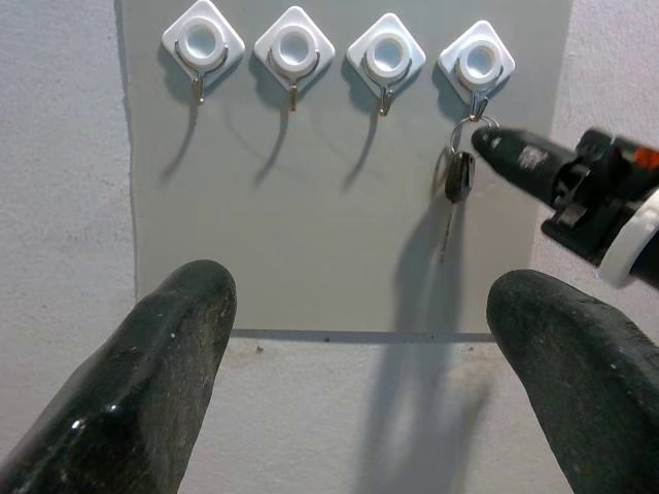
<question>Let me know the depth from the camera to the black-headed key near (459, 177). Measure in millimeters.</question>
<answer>300 mm</answer>
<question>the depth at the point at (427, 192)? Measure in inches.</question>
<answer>11.9 in</answer>
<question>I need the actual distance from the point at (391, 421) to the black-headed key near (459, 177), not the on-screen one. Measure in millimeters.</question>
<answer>205 mm</answer>
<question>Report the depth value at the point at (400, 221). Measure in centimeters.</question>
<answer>30.7 cm</answer>
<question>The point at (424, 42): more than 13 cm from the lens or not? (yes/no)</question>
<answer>Yes</answer>
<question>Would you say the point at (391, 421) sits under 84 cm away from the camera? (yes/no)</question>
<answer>Yes</answer>
